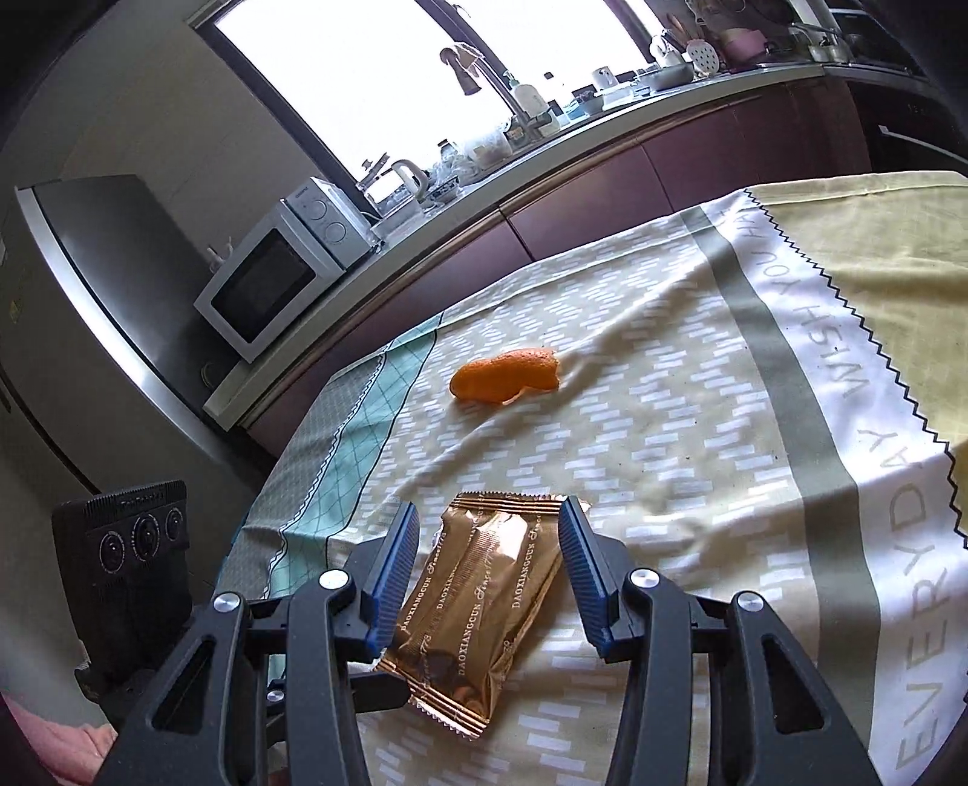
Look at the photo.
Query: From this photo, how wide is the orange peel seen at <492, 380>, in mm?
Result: 29 millimetres
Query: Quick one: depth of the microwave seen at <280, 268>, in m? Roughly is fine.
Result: 0.72 metres
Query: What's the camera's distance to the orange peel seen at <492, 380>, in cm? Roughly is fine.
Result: 24 centimetres
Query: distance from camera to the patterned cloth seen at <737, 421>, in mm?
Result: 134 millimetres
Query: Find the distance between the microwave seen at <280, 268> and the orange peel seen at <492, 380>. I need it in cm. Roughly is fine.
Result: 76 centimetres
